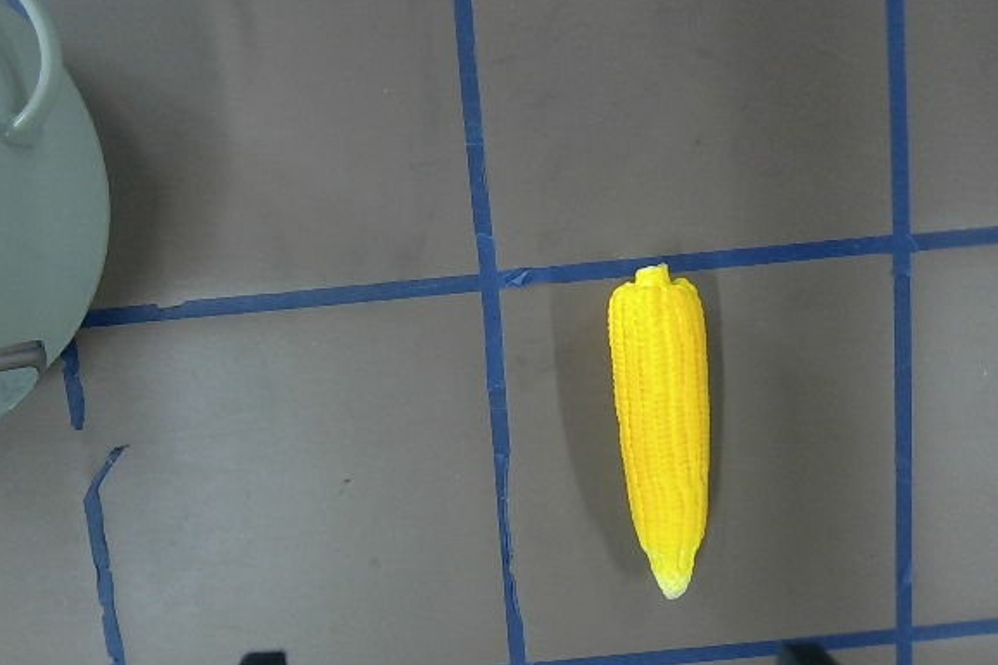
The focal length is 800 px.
> Guess how far the pot seen at (x=59, y=220) is from the lens. (Unit: metres) No need to be exact. Reply in plain English.
In this image, the depth of the pot seen at (x=59, y=220) is roughly 0.37 m.
> Measure the width of the whole corn cob seen at (x=660, y=429) from the image. (Unit: metres) No need to be exact. Reply in plain English.
The whole corn cob seen at (x=660, y=429) is roughly 0.05 m across.
> length the whole corn cob seen at (x=660, y=429) please
(Unit: metres) No need to be exact. Reply in plain English.
The object referred to as the whole corn cob seen at (x=660, y=429) is roughly 0.19 m long.
